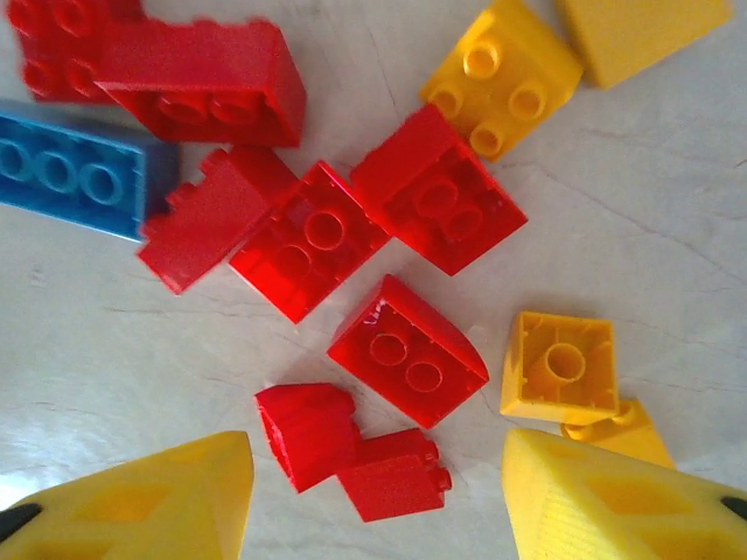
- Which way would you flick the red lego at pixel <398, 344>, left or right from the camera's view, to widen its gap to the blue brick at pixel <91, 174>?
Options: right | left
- right
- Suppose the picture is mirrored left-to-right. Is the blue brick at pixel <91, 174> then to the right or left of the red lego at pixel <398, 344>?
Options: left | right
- right
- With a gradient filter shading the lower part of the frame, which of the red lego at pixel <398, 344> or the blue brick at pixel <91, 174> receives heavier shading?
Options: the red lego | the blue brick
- the red lego
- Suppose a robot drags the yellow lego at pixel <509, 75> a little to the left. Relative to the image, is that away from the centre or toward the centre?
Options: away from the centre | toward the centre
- toward the centre
